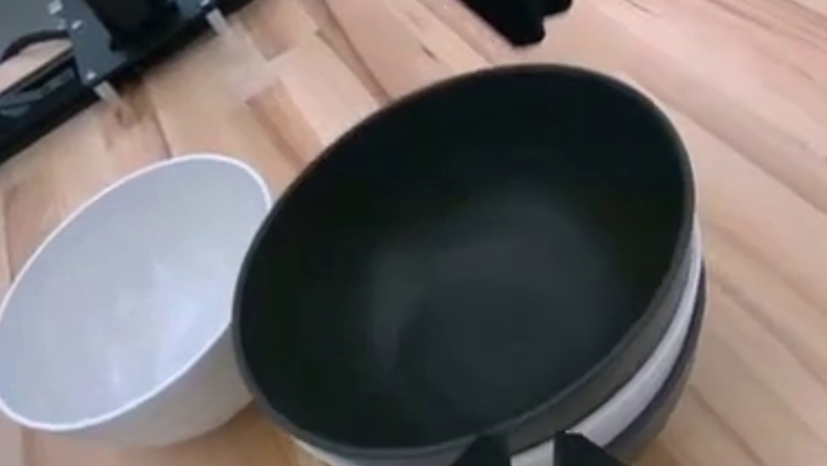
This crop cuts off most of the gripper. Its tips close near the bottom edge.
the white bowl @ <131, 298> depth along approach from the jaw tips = 26.4 cm
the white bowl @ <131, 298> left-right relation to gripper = Left
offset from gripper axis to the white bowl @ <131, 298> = 19.0 cm to the left, 5.6 cm down
